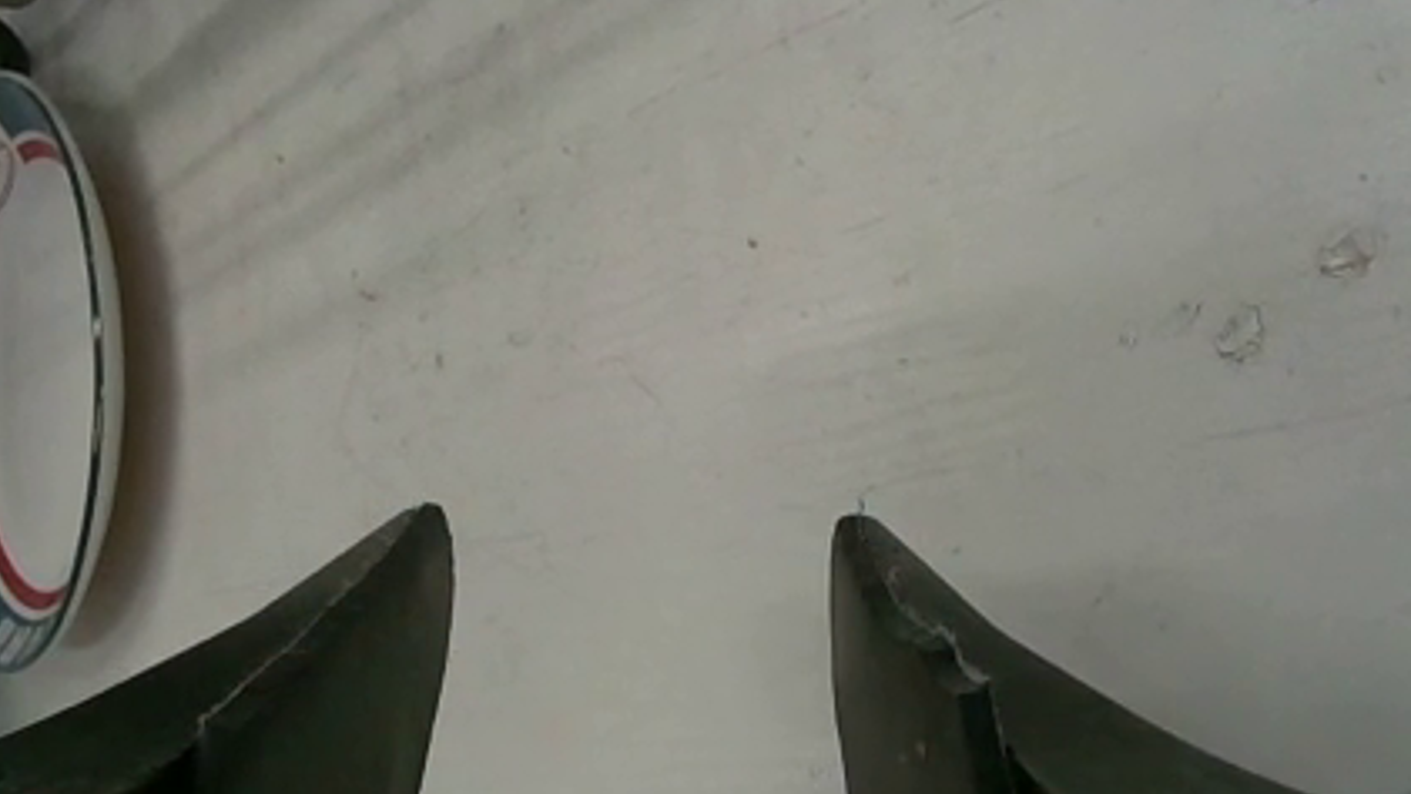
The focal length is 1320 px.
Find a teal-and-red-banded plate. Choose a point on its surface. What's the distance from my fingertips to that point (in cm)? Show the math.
Where the fingertips would meet: at (639, 551), depth ≈ 14.9 cm
Teal-and-red-banded plate: at (11, 286), depth ≈ 47.5 cm
Ahead = object depth − fingertip depth = 47.5 − 14.9 = 32.6 cm
Right of the fingertips ≈ -24.3 cm
Down from the fingertips ≈ -6.0 cm
Distance = √(ahead² + right² + down²) = √(32.6² + (-24.3)² + (-6.0)²) = 41.1 cm
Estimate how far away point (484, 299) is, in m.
0.28
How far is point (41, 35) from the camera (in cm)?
46.0
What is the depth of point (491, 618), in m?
0.28
